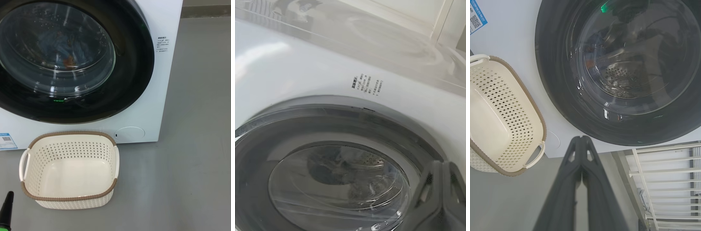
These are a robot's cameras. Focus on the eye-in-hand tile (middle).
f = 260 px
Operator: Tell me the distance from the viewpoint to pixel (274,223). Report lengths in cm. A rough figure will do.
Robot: 60 cm
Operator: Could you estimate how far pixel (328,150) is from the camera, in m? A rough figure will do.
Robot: 0.50 m
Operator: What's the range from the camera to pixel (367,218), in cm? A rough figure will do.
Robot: 61 cm
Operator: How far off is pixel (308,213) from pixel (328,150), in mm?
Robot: 195 mm
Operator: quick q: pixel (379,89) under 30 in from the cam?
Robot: yes
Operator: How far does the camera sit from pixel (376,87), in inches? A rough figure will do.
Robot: 17 in
